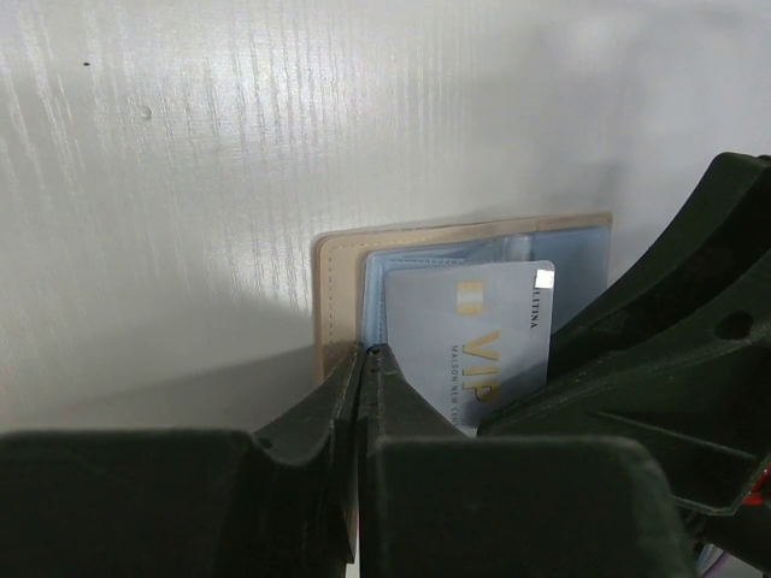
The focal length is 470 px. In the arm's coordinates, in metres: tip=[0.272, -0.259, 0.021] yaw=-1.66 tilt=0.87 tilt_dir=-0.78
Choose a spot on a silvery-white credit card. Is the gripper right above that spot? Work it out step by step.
Silvery-white credit card: pixel (466, 325)
Going straight down, the gripper lands at: (359, 349)
Offset right in the image ~ 0.027 m
Offset up in the image ~ 0.008 m
Image right, in the arm's axes = (cos(yaw), sin(yaw)) = (cos(-1.66), sin(-1.66)) = (-0.089, -0.996)
Image up, in the arm's axes = (-sin(yaw), cos(yaw)) = (0.996, -0.089)
Move = offset right * image right + offset up * image up = 0.027 * (-0.089, -0.996) + 0.008 * (0.996, -0.089) = (0.006, -0.028) m
Target = tip + move = (0.272, -0.259) + (0.006, -0.028) = (0.278, -0.287) m
Distance to move = sqrt(0.006**2 + (-0.028)**2) = 0.029 m
Lined up (within 0.02 m)? 0.029 >= 0.02, so no
